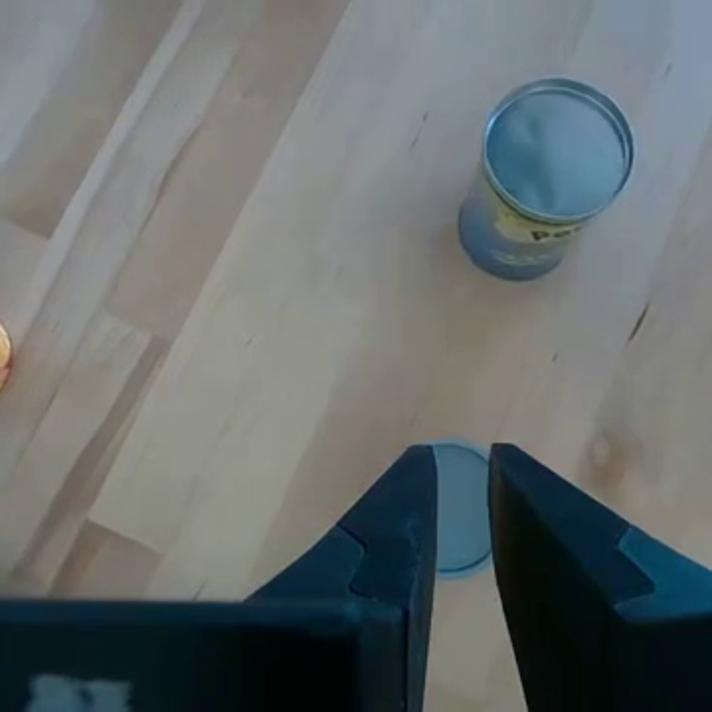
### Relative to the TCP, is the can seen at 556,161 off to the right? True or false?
True.

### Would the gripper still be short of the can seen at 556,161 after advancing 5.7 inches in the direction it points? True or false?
True.

